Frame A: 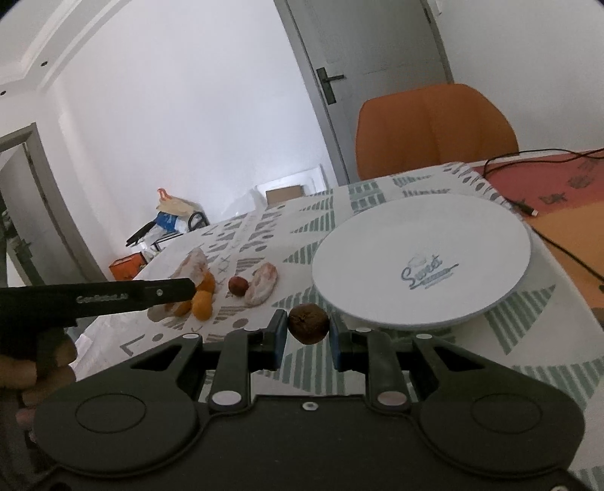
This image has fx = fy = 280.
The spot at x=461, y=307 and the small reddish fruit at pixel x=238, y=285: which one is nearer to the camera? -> The spot at x=461, y=307, I think.
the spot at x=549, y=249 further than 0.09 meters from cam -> Yes
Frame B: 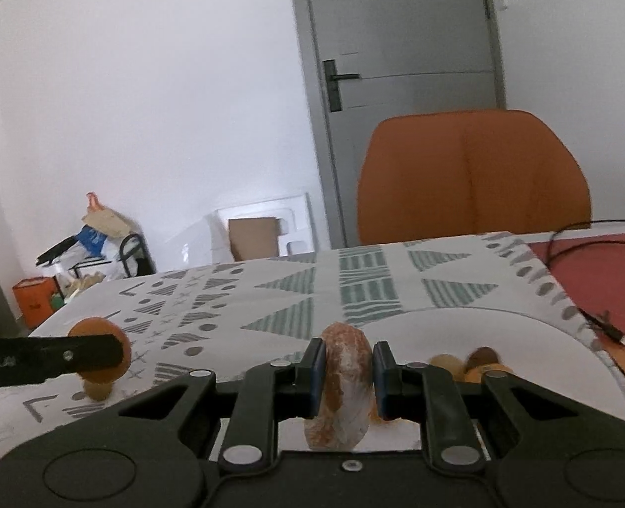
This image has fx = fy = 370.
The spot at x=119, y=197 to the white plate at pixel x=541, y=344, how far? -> It's about 2.029 meters.
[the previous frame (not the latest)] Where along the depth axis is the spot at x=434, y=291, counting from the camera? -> Roughly 0.225 meters from the viewpoint.
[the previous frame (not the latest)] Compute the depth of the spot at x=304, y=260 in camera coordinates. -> Roughly 0.349 meters from the viewpoint.
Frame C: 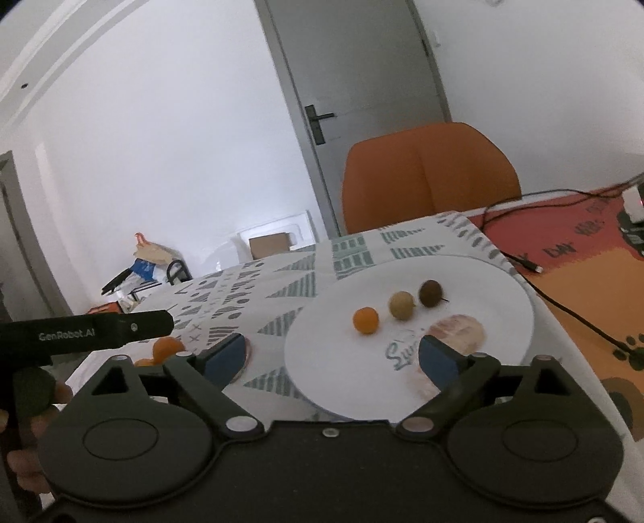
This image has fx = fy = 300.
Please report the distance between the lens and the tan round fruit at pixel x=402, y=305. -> Maybe 0.272 meters.
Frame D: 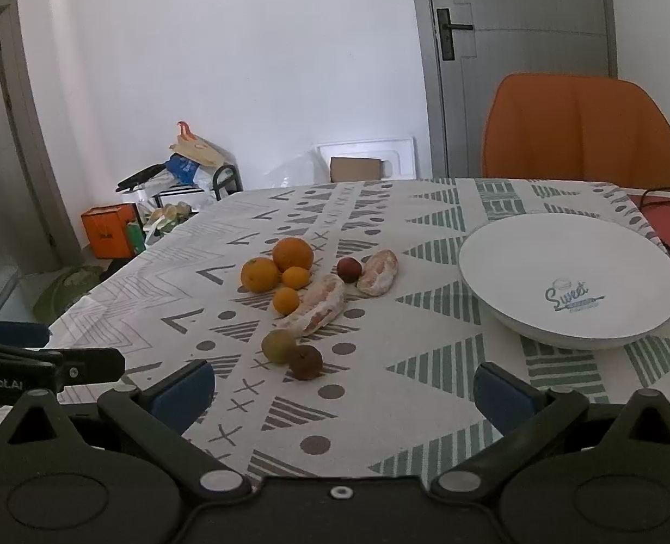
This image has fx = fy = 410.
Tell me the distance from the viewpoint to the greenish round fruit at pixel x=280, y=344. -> Close to 0.308 meters.
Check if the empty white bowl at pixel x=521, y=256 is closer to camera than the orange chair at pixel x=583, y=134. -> Yes
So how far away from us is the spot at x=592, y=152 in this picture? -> Roughly 0.727 meters.
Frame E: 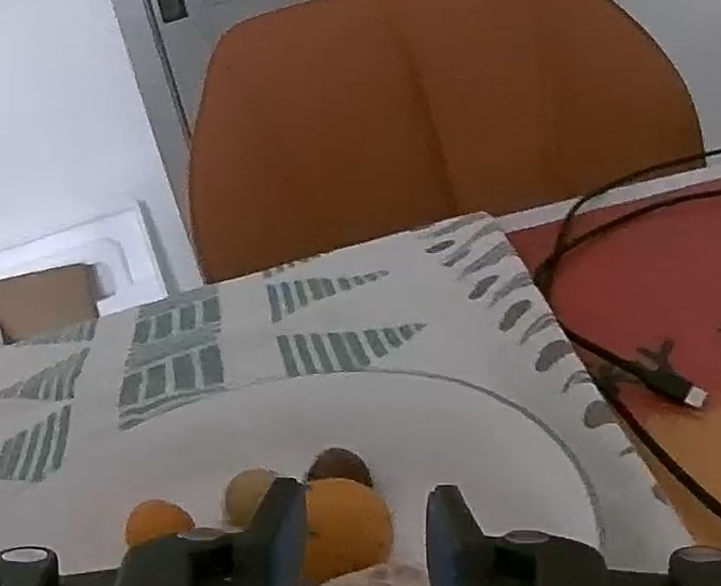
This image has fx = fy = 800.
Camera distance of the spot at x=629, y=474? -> Approximately 0.239 meters.
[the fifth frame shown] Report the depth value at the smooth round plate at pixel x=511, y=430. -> It's roughly 0.240 meters from the lens.
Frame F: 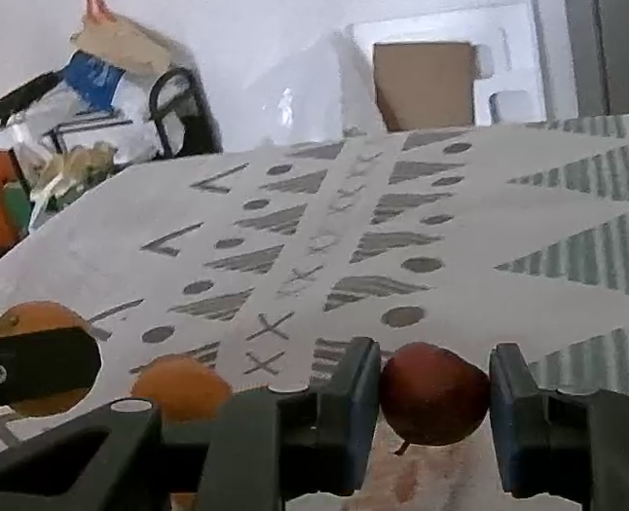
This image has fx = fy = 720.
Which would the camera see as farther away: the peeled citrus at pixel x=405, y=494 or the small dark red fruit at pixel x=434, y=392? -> The peeled citrus is further.
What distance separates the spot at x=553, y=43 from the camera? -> I'd say 1.557 meters.
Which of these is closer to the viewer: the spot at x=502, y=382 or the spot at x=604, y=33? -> The spot at x=502, y=382 is the nearer one.
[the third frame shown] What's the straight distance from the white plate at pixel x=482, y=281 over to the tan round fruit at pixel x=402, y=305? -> ~0.079 meters
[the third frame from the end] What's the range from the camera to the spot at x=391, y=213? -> About 0.526 meters.
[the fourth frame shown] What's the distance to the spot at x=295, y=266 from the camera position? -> Depth: 0.414 meters.
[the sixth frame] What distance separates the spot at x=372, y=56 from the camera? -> It's about 1.699 meters away.
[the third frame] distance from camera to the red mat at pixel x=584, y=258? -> The camera is 0.273 meters from the red mat at pixel x=584, y=258.
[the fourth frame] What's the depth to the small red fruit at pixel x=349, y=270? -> The depth is 0.396 meters.
